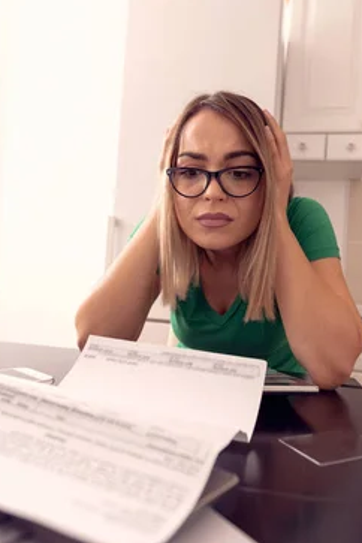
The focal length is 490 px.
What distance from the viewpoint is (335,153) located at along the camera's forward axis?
2.02 meters

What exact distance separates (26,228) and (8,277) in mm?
328

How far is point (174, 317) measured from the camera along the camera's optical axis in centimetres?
107

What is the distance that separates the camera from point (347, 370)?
28.8 inches

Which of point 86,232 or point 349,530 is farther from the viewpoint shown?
point 86,232

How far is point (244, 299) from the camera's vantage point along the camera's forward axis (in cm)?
96

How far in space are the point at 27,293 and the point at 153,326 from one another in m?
1.38

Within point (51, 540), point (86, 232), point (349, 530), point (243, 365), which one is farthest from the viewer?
point (86, 232)

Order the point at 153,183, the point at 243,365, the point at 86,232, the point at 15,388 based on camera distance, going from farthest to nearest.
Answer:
the point at 86,232, the point at 153,183, the point at 243,365, the point at 15,388

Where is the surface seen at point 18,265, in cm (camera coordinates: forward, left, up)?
(302, 99, 4)

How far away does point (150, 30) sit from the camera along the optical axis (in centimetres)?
197

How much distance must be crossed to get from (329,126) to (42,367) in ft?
5.66

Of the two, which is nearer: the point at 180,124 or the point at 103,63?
the point at 180,124

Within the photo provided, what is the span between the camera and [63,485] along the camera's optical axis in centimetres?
27

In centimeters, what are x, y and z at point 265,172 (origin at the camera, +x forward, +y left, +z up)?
(89, -16, 18)

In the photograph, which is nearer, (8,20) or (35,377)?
(35,377)

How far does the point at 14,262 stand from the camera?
119 inches

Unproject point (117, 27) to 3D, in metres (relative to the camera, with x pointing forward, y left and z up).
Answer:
(2.92, 0.38, 1.46)

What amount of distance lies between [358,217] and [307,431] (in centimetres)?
208

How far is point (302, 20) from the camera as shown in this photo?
2.06 meters

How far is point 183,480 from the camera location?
0.92 ft

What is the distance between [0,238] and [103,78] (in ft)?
3.82

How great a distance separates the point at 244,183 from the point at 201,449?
2.17 feet
